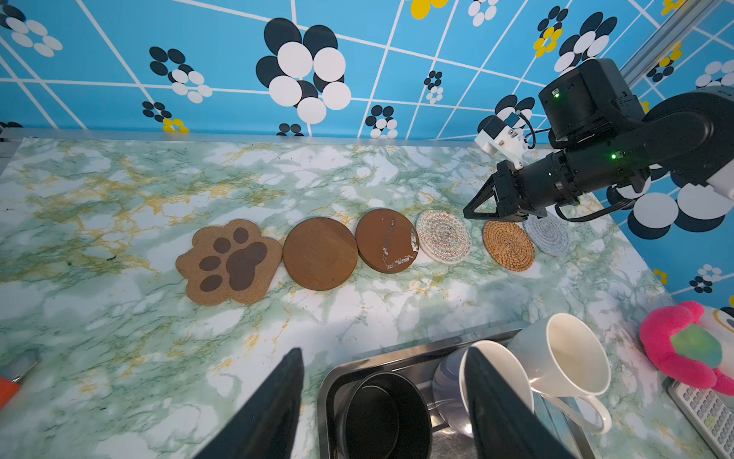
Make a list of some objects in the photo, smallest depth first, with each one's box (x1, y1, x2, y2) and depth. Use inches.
1. white mug: [433, 340, 534, 438], 11.3 in
2. black cup: [337, 372, 432, 459], 11.7 in
3. metal tray: [317, 321, 596, 459], 13.6 in
4. paw-shaped cork coaster: [175, 220, 283, 305], 13.8 in
5. white mug: [508, 313, 611, 434], 13.9 in
6. round brown coaster: [283, 217, 357, 291], 15.1 in
7. round brown coaster: [356, 208, 419, 273], 16.6 in
8. gray woven coaster: [416, 210, 472, 265], 18.2 in
9. round brown coaster: [483, 221, 535, 272], 19.4 in
10. gray woven coaster: [523, 214, 570, 256], 21.2 in

